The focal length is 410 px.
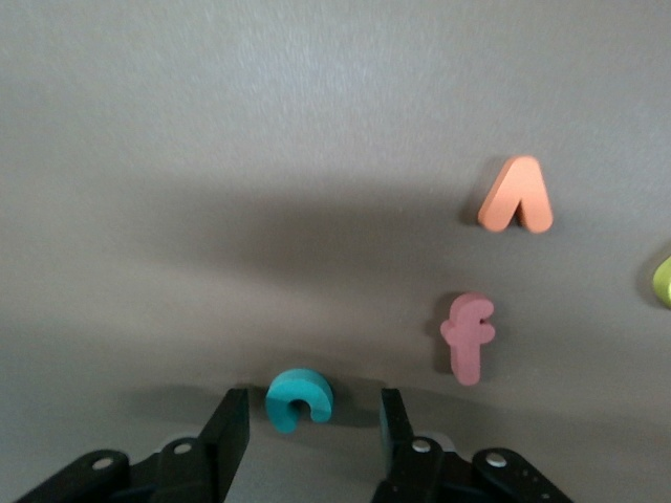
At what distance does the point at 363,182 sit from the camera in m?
0.135

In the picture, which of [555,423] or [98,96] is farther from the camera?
[555,423]

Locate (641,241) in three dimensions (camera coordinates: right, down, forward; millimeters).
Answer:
(104, -5, 138)

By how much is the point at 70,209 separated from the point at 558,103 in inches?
6.50

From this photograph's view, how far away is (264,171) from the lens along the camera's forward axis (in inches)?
5.28

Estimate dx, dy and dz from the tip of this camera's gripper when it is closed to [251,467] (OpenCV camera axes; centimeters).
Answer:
(-2.5, 2.4, 0.0)

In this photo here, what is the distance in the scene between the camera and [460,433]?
0.158 metres

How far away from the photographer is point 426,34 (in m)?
0.123

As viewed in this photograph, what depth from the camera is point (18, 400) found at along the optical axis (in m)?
0.158

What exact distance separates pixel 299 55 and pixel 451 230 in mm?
75

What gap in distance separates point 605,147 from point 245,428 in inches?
6.36

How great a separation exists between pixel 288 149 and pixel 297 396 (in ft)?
0.287

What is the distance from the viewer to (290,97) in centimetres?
12.8

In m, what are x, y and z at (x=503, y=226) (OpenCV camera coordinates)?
(0.053, -0.009, 0.131)

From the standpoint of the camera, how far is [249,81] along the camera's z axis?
0.127 m

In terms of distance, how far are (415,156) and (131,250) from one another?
0.337 ft

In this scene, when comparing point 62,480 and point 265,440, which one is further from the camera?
point 265,440

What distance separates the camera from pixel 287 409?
15.1 cm

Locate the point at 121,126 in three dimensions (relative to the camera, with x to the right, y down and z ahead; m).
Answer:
(-0.071, -0.042, 0.131)

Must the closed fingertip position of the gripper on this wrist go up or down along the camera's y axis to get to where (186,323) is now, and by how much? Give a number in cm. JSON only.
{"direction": "up", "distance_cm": 3.8}

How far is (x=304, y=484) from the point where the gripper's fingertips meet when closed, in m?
0.032

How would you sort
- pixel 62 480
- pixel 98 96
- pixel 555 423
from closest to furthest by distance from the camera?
pixel 62 480, pixel 98 96, pixel 555 423

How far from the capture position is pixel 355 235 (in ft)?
0.456

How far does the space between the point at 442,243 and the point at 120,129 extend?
0.373 ft

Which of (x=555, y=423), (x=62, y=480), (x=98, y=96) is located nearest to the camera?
(x=62, y=480)

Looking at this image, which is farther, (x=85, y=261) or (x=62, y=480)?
(x=85, y=261)

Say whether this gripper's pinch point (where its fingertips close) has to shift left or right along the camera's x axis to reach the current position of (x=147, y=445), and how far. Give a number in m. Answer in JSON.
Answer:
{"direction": "left", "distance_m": 0.067}
